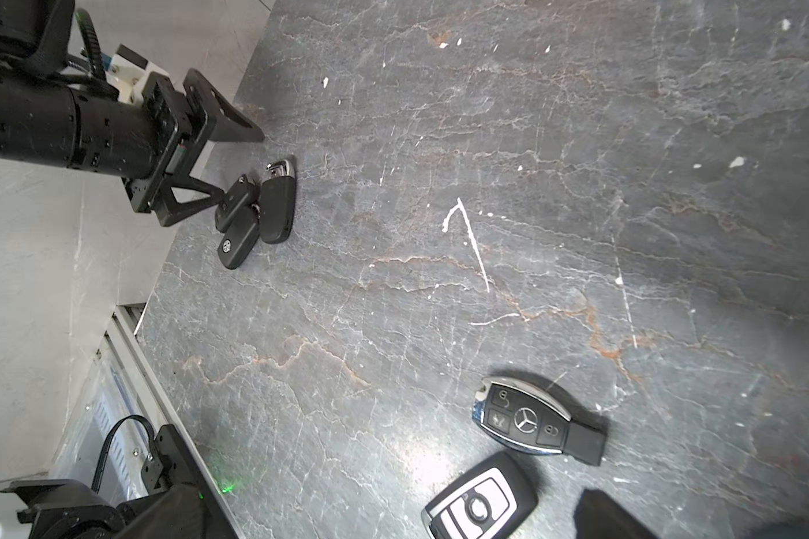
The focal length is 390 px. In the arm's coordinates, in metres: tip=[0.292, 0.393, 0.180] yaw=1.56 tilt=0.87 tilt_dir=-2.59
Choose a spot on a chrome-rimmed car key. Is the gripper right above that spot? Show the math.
Chrome-rimmed car key: pixel (519, 414)
Where the gripper would land: (536, 438)
Gap right in the picture ≈ -0.009 m
Gap up in the picture ≈ 0.011 m
Picture right, in the arm's axes = (cos(yaw), sin(yaw)) = (cos(1.56), sin(1.56)) = (0.011, 1.000)
Picture up, in the arm's axes = (-sin(yaw), cos(yaw)) = (-1.000, 0.011)
Move = gap right × picture right + gap up × picture up = -0.009 × (0.011, 1.000) + 0.011 × (-1.000, 0.011) = (-0.011, -0.009) m
Target = tip + move = (0.292, 0.393) + (-0.011, -0.009) = (0.281, 0.384) m
Length of the move = √((-0.011)² + (-0.009)²) = 0.014 m
Lined up (within 0.02 m)? 0.014 < 0.02, so yes
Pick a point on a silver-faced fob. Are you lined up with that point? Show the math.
Silver-faced fob: pixel (484, 505)
Where the gripper would land: (536, 438)
Gap right in the picture ≈ -0.033 m
Gap up in the picture ≈ -0.037 m
Picture right, in the arm's axes = (cos(yaw), sin(yaw)) = (cos(1.56), sin(1.56)) = (0.011, 1.000)
Picture up, in the arm's axes = (-sin(yaw), cos(yaw)) = (-1.000, 0.011)
Move = gap right × picture right + gap up × picture up = -0.033 × (0.011, 1.000) + (-0.037) × (-1.000, 0.011) = (0.037, -0.033) m
Target = tip + move = (0.292, 0.393) + (0.037, -0.033) = (0.329, 0.360) m
Length of the move = √(0.037² + (-0.033)²) = 0.050 m
Lined up (within 0.02 m)? 0.050 ≥ 0.02, so no
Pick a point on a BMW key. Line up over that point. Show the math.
BMW key: pixel (280, 186)
Where the gripper would land: (536, 438)
Gap right in the picture ≈ -0.224 m
Gap up in the picture ≈ 0.200 m
Picture right, in the arm's axes = (cos(yaw), sin(yaw)) = (cos(1.56), sin(1.56)) = (0.011, 1.000)
Picture up, in the arm's axes = (-sin(yaw), cos(yaw)) = (-1.000, 0.011)
Move = gap right × picture right + gap up × picture up = -0.224 × (0.011, 1.000) + 0.200 × (-1.000, 0.011) = (-0.202, -0.222) m
Target = tip + move = (0.292, 0.393) + (-0.202, -0.222) = (0.090, 0.171) m
Length of the move = √((-0.202)² + (-0.222)²) = 0.300 m
Lined up before the move (within 0.02 m)? 0.300 ≥ 0.02, so no
